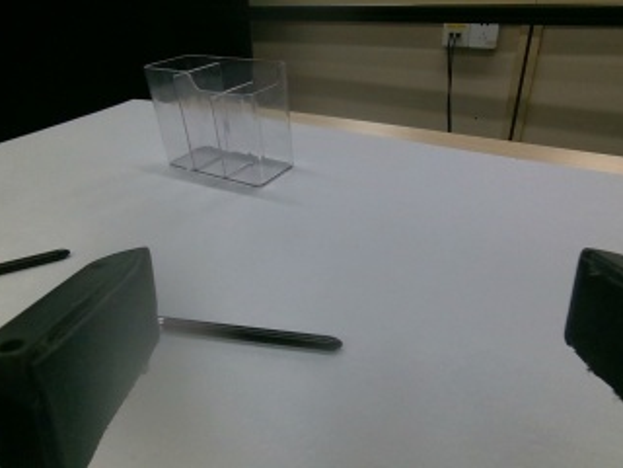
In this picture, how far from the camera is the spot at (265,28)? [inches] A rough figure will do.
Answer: 64 inches
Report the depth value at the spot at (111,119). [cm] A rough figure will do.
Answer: 60 centimeters
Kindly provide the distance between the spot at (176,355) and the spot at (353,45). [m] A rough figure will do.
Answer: 1.49 meters
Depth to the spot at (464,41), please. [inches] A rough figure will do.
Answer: 52 inches
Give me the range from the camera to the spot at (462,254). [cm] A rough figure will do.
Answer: 29 centimeters
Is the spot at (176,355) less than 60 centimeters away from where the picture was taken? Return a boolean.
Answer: true
